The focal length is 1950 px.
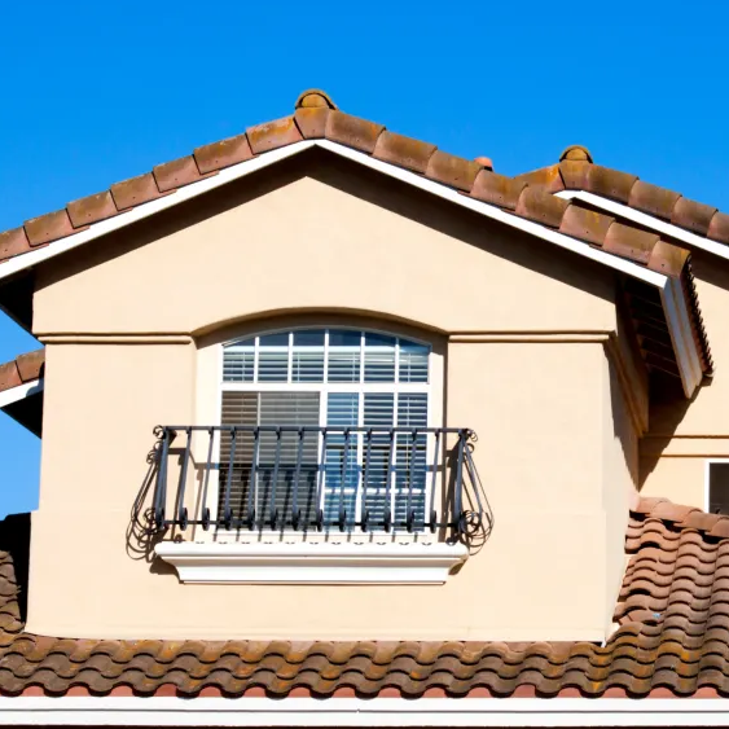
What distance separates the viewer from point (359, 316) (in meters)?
15.0

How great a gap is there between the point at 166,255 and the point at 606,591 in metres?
4.24

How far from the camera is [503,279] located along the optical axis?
1483 centimetres

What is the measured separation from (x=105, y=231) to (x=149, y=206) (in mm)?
381

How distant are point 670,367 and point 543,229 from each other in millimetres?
2929

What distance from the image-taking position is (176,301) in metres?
15.1

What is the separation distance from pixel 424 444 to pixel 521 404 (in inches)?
31.3

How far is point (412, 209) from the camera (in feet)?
49.3

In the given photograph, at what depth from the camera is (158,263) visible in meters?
15.2

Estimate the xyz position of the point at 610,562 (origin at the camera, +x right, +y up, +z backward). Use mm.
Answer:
(1893, -1527, -14901)

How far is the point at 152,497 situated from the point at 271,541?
0.96 meters

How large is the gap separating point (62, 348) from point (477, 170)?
3.48m

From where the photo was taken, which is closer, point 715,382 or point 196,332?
point 196,332

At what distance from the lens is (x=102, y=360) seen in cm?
1516

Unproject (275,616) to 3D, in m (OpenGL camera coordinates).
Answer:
(-0.67, -1.91, -14.77)

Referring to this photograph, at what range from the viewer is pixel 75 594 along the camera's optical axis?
49.1 ft

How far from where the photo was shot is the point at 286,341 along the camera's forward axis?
1514 cm

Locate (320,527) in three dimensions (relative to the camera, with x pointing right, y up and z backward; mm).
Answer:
(-332, -1234, -14777)

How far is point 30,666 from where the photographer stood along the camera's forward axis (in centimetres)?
1440

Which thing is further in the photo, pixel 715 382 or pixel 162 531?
pixel 715 382
